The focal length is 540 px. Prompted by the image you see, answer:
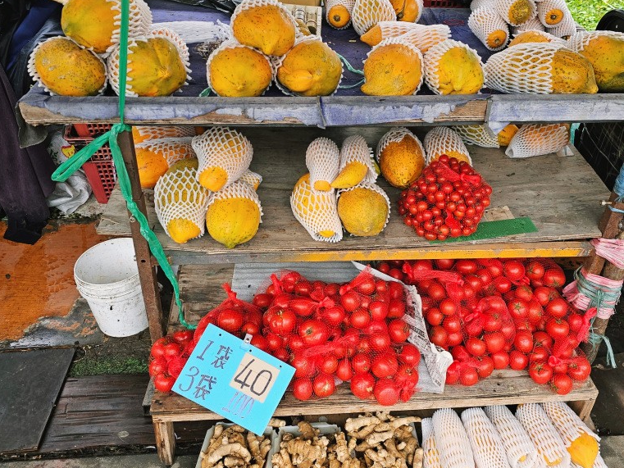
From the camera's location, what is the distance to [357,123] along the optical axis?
2.03 metres

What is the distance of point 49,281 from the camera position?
402cm

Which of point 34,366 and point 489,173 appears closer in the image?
point 489,173

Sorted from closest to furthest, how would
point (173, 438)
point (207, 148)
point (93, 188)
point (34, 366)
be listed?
point (207, 148) < point (173, 438) < point (34, 366) < point (93, 188)

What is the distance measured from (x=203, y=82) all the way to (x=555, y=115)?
4.73 feet

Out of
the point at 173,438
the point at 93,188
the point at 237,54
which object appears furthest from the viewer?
the point at 93,188

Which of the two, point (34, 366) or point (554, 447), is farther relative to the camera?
point (34, 366)

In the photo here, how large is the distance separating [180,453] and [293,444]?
26.3 inches

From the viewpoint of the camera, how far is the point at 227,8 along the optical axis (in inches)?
152

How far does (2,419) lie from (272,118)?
2423 mm

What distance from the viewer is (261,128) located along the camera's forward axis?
3217 millimetres

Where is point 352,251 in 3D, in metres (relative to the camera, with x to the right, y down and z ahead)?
(0.18, 0.08, 2.45)

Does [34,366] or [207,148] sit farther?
[34,366]

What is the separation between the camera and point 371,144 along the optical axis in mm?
2942

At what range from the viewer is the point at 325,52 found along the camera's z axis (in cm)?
206

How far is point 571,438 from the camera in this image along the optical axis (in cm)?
274

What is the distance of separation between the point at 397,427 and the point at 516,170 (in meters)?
1.51

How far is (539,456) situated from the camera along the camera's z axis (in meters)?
2.71

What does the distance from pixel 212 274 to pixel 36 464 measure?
1303mm

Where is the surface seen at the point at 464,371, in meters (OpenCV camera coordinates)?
(0.75, 0.68, 2.66)

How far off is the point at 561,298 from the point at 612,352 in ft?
1.82

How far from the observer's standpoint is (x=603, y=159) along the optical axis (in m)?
3.03

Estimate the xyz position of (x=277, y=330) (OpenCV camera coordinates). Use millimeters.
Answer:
(-163, 466, 2673)
